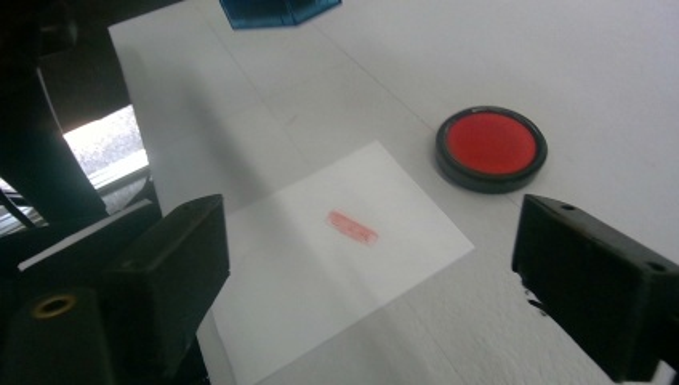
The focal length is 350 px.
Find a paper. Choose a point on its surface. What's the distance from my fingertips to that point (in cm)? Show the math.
Where the fingertips would meet: at (366, 212), depth ≈ 11.2 cm
Paper: at (335, 244), depth ≈ 21.3 cm
Ahead = object depth − fingertip depth = 21.3 − 11.2 = 10.1 cm
Right of the fingertips ≈ -1.1 cm
Down from the fingertips ≈ 2.6 cm
Total distance = √(ahead² + right² + down²) = √(10.1² + (-1.1)² + 2.6²) = 10.5 cm
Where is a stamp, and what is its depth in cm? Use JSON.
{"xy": [345, 225], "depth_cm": 22.0}
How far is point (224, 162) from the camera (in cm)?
26.5
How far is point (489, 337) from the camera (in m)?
0.17
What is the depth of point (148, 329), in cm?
6.5
